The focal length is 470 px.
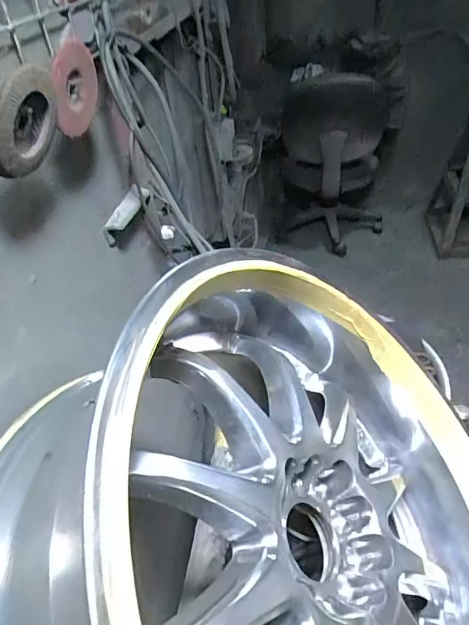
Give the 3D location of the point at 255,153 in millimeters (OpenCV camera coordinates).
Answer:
(67, -516, 1528)

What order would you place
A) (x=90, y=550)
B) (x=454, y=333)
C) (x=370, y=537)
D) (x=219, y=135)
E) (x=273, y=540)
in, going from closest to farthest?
(x=90, y=550), (x=273, y=540), (x=370, y=537), (x=219, y=135), (x=454, y=333)

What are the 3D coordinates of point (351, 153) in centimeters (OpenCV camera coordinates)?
(47.2, -64.1, 189.1)

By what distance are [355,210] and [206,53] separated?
1.076 metres

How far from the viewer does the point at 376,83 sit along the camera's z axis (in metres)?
1.454

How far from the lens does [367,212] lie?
2054 mm

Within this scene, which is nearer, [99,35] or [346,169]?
[99,35]

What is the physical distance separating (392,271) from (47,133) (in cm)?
151.3

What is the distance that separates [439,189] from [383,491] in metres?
1.933

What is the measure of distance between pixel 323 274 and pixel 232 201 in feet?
1.683

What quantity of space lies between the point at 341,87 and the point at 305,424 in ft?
4.451

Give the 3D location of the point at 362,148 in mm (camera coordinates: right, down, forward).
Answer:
(505, -646, 1848)

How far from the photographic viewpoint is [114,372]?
261mm

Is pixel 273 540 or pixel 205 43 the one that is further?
pixel 205 43

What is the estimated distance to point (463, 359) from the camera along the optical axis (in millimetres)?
1558

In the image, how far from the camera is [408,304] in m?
1.747

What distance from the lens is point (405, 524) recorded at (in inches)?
20.95

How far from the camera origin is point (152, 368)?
0.419m

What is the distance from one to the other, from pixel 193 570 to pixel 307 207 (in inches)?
62.32

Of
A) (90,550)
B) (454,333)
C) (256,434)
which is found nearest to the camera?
(90,550)

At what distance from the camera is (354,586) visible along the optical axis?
0.403 m

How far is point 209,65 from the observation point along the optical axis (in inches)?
44.42

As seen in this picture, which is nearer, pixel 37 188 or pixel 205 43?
pixel 37 188
